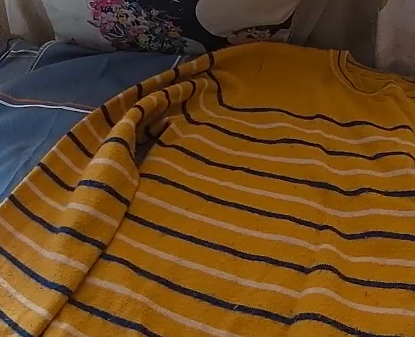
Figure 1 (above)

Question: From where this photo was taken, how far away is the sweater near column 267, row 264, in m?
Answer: 0.238 m

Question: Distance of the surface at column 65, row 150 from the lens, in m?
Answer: 0.332 m

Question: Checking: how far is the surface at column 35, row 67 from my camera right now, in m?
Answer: 0.470 m

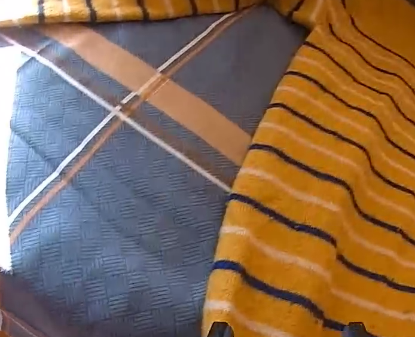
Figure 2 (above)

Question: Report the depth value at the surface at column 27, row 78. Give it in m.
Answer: 0.221 m

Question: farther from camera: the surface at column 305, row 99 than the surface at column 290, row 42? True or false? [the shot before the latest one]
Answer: False

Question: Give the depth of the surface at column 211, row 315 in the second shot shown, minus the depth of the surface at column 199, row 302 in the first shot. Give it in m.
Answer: -0.066 m

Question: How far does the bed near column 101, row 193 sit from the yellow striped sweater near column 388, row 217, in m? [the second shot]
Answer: 0.178 m

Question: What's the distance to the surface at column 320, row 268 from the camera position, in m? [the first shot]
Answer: 0.224 m

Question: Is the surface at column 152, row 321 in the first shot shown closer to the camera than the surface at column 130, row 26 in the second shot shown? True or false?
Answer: True

